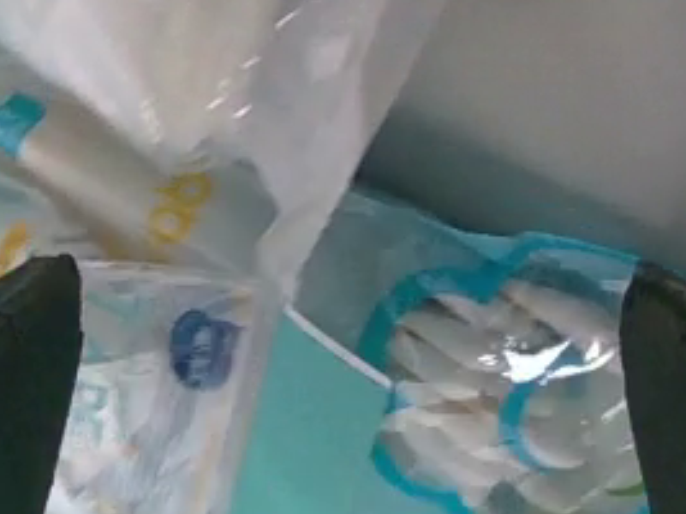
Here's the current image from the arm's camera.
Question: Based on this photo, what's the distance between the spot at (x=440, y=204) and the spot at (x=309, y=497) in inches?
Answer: 2 inches

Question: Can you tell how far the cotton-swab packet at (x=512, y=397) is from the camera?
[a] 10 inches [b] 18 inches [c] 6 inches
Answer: [c]

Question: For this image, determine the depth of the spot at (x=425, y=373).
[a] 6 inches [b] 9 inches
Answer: [a]

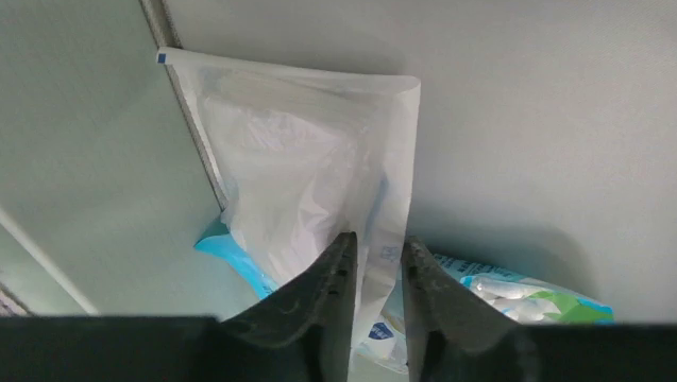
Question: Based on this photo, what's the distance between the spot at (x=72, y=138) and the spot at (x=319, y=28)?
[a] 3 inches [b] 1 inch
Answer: [a]

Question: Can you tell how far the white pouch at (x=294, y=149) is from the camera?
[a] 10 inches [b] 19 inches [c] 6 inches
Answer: [c]

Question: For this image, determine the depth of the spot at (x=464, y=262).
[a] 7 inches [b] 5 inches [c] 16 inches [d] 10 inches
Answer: [a]

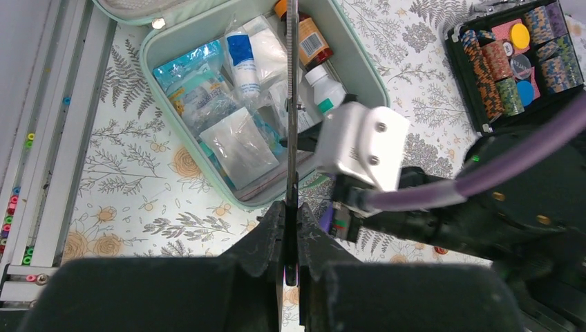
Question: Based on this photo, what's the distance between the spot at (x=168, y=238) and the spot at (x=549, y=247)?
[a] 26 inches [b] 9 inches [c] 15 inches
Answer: [c]

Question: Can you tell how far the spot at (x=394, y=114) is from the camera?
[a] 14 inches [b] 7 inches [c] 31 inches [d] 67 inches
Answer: [b]

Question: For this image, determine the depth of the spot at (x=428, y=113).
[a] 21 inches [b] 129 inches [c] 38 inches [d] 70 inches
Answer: [a]

